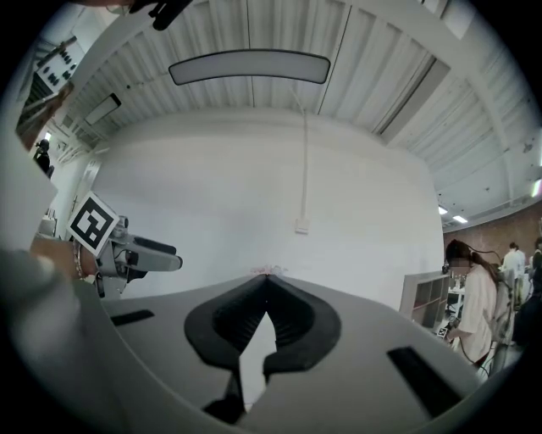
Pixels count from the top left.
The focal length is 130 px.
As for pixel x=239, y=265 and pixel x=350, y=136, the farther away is pixel x=350, y=136.
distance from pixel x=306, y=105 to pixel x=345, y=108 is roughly 17.0 inches
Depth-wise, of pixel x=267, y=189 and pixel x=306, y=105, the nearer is pixel x=267, y=189.
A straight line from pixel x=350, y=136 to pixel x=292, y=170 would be 33.2 inches long.
